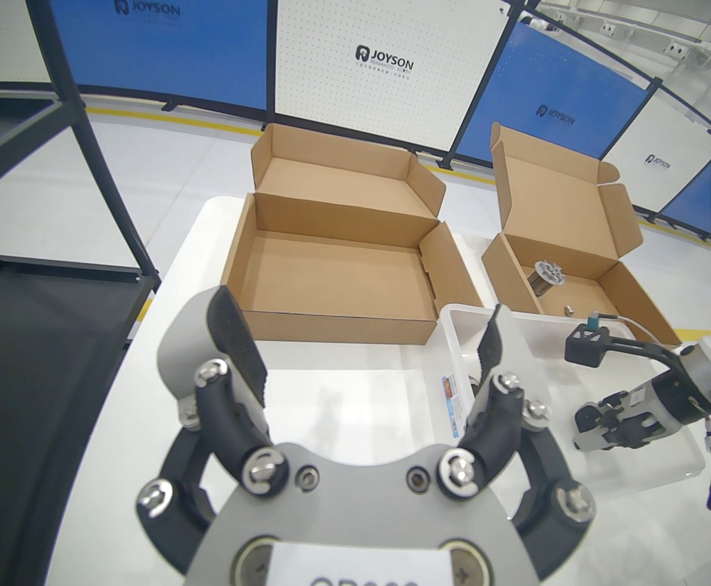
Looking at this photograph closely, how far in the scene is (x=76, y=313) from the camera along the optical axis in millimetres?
469

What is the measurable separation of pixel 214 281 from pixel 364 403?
25.6 cm

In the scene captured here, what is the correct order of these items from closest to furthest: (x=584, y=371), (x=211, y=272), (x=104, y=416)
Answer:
(x=104, y=416), (x=211, y=272), (x=584, y=371)

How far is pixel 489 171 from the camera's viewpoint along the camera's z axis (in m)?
2.429

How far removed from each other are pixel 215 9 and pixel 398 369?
208.0cm

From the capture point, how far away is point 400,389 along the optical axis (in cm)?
32.3

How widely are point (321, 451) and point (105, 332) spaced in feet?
1.549

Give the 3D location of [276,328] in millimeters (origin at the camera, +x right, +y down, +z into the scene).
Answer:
(-90, 39, 305)

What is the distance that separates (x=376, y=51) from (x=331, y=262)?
1818 millimetres

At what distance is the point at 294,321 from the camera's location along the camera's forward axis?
29.7 centimetres

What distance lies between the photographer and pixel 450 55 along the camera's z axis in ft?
5.278

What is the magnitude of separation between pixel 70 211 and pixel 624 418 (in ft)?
6.001

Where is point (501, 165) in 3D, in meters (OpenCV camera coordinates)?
(0.289, -0.255, 0.514)

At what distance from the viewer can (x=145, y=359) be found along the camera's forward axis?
282mm

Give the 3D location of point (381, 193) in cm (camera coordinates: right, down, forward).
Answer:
(5.2, -19.7, 51.9)

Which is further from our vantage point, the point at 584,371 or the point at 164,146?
the point at 164,146

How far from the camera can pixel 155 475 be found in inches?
8.86

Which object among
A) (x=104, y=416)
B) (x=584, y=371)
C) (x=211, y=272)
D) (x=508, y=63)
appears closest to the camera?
(x=104, y=416)

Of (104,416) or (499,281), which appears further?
(499,281)

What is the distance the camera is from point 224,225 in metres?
0.428

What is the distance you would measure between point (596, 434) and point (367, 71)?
207.5 centimetres

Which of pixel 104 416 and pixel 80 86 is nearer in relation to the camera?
pixel 104 416

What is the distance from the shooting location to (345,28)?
1439mm
